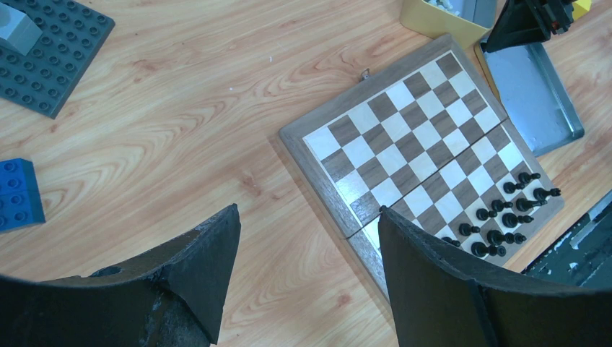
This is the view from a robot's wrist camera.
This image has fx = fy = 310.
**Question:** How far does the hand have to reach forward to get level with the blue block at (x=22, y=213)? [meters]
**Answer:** 0.071 m.

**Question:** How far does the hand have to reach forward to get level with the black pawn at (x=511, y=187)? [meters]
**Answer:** 0.161 m.

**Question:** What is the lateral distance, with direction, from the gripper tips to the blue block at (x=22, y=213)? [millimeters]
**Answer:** 266 mm to the left.

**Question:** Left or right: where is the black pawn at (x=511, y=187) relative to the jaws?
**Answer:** Right.

